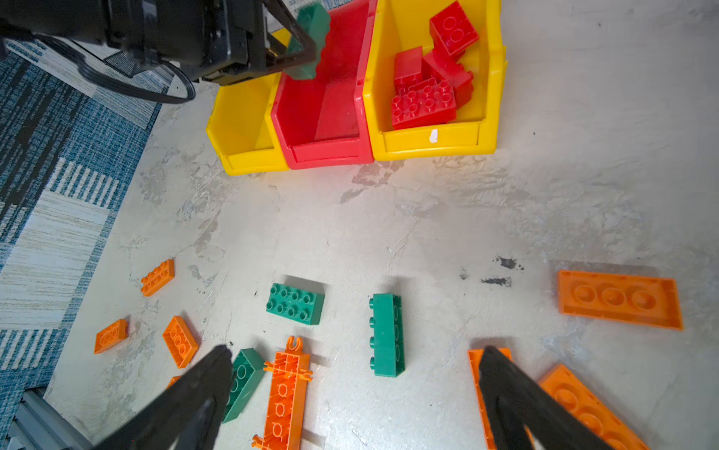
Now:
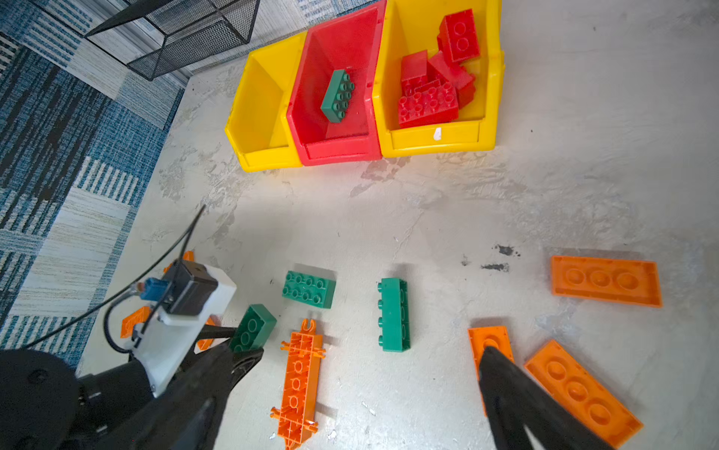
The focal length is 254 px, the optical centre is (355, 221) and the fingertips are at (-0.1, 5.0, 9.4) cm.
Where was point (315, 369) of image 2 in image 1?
[301, 392]
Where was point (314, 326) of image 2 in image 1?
[301, 344]
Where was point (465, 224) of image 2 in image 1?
[463, 233]
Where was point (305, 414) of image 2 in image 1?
[290, 443]
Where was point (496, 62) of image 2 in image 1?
[498, 58]
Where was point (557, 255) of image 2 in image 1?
[565, 270]
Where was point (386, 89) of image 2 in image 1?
[378, 88]
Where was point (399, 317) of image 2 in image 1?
[393, 336]
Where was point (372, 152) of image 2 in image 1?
[364, 155]
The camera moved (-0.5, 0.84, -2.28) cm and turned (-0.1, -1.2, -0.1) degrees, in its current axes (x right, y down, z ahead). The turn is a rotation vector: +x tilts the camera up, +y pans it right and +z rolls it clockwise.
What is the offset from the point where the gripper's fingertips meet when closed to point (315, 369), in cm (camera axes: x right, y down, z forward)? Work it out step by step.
Same point in image 1: (301, 392)
Lens distortion: small
With the camera's turn undone = (301, 392) rotated by (0.1, 1.2, 0.1) degrees = (306, 391)
Disparity in y = 391 - 369 = 22 px
Pixels from centre = 391 - 221 = 170 px
Depth = (focal length · move down - pixels from centre · move ahead) / disparity = (254 · 0.84 - 170 · (-2.28)) / 22 = (213.36 - (-387.6)) / 22 = 600.96 / 22 = 27.3 cm
Right of the camera ≈ -4.3 cm
Down from the camera ≈ 14.9 cm
Offset = (right, down, depth) - fingertips = (-4.3, 14.9, 27.3) - (-0.1, 5.0, 9.4) = (-4.2, 9.9, 17.9) cm
Would the fingertips close on that exact spot? no
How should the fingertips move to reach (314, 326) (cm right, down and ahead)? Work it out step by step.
Same point in image 1: (301, 344)
Lens distortion: small
With the camera's turn undone = (301, 344) rotated by (0.1, 1.2, 0.1) degrees = (306, 343)
Disparity in y = 343 - 326 = 17 px
Pixels from centre = 343 - 221 = 122 px
Depth = (focal length · move down - pixels from centre · move ahead) / disparity = (254 · 0.84 - 122 · (-2.28)) / 17 = (213.36 - (-278.16)) / 17 = 491.52 / 17 = 28.9 cm
Right of the camera ≈ -4.6 cm
Down from the camera ≈ 11.1 cm
Offset = (right, down, depth) - fingertips = (-4.6, 11.1, 28.9) - (-0.1, 5.0, 9.4) = (-4.5, 6.1, 19.5) cm
Would the fingertips close on that exact spot? no
